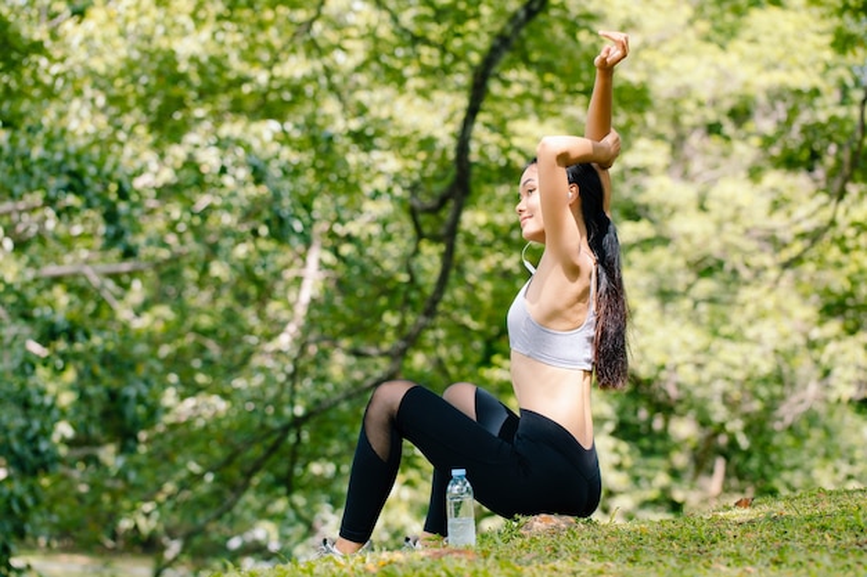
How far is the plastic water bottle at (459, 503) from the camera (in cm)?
663.3
